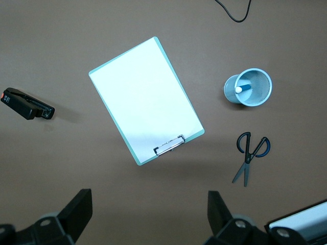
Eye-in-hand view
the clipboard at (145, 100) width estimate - 8.7 inches
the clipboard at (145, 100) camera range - 22.5 inches
